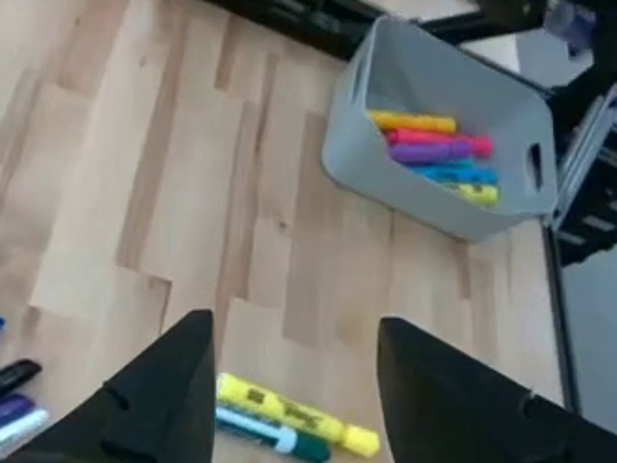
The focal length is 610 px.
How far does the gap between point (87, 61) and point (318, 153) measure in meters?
0.21

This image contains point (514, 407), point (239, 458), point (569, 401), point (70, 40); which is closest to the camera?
point (514, 407)

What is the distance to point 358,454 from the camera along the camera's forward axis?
43.4cm

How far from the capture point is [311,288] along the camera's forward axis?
476mm

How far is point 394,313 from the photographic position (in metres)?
0.50

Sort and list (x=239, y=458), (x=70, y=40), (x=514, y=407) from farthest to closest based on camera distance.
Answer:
(x=70, y=40), (x=239, y=458), (x=514, y=407)

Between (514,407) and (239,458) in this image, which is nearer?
(514,407)

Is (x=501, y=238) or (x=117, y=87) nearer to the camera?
(x=117, y=87)

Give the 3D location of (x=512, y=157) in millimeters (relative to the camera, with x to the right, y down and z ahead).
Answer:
(194, -71, 606)

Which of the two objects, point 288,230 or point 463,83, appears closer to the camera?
point 288,230

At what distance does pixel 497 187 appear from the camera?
0.60 meters

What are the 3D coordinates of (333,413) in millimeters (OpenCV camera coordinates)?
(17, 130, 439)

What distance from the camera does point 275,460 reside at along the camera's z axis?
1.322 ft

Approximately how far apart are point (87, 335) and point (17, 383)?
5.2 cm

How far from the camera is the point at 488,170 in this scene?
1.998ft

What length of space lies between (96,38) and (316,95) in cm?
20.3

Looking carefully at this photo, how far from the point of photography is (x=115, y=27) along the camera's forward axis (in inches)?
19.40

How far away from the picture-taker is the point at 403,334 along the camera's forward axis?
0.10 m

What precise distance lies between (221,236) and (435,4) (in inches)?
16.88

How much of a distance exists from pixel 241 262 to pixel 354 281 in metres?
0.10

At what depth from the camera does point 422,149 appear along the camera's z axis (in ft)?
1.85

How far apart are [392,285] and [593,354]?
1644mm

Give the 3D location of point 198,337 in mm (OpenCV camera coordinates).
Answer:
(-17, 16, 93)
